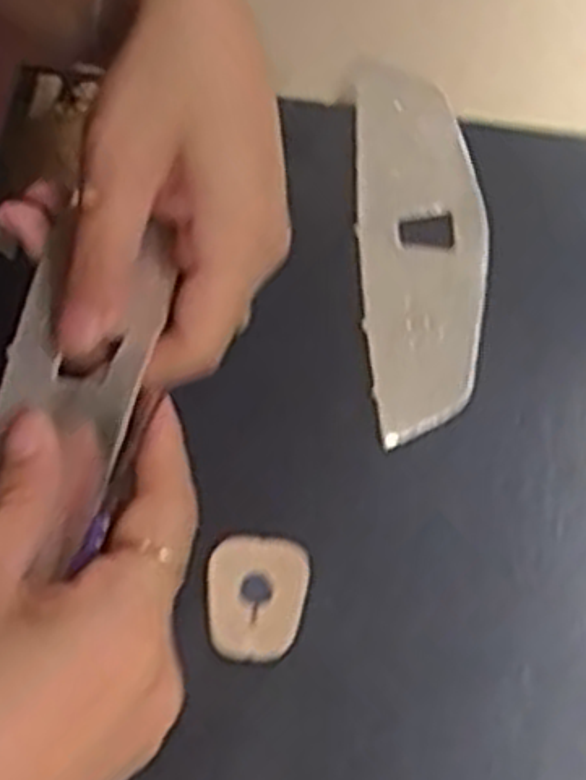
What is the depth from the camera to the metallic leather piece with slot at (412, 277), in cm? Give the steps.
Opposite edges: (390, 67), (410, 442)
Physical size across the line of sight: about 14.9 cm
Apparent size = sqrt((410 - 390)^2 + (442 - 67)^2) = 376 px
Focal length: about 1130 px
Depth = focal length * physical size / apparent size = 1130 * 14.9 / 376 = 44.8 cm
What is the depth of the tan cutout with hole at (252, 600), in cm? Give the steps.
Opposite edges: (257, 536), (257, 664)
Physical size across the line of sight: about 4.5 cm
Apparent size = 664 - 536 = 128 px
Depth = focal length * physical size / apparent size = 1130 * 4.5 / 128 = 39.7 cm
